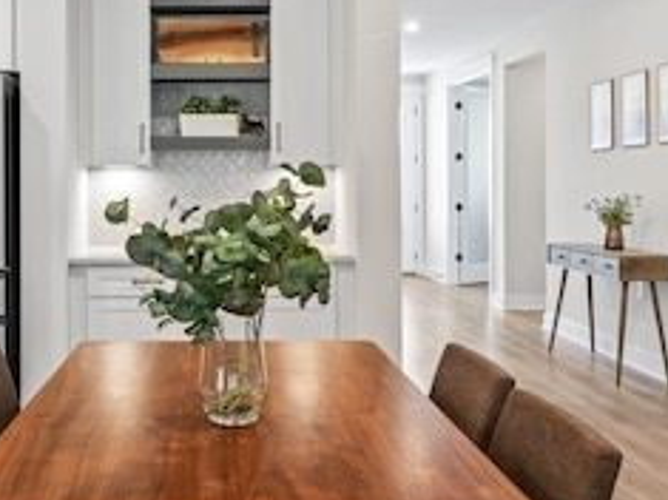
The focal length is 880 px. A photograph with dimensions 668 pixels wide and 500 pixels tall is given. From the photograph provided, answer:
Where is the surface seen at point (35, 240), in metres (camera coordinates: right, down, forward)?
(-1.40, -0.05, 3.99)

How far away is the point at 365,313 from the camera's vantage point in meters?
4.16

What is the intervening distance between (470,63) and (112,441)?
8.88 meters

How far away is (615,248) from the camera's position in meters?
5.97

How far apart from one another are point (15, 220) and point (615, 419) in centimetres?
320

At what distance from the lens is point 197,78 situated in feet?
14.9

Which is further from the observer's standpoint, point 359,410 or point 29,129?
point 29,129

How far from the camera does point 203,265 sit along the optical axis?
1.62 metres

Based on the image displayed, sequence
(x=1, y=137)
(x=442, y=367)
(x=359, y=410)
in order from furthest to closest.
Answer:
1. (x=1, y=137)
2. (x=442, y=367)
3. (x=359, y=410)

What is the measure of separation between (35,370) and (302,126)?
1.77 metres

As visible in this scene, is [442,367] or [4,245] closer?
[442,367]

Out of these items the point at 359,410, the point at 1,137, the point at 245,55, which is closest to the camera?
the point at 359,410

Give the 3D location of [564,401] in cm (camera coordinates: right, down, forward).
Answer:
(126, 85, 518)

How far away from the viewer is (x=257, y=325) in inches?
69.7

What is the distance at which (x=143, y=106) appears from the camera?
14.4 feet

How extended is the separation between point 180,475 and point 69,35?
3206 millimetres

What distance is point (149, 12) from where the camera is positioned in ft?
14.4

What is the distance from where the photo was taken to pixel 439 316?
8.51m

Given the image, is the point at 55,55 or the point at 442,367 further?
the point at 55,55

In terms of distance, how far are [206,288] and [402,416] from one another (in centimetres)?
52

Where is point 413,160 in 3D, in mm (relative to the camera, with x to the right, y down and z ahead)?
(1031, -1236, 12297)

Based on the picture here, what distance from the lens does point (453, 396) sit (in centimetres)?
213

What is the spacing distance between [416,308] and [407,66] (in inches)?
128
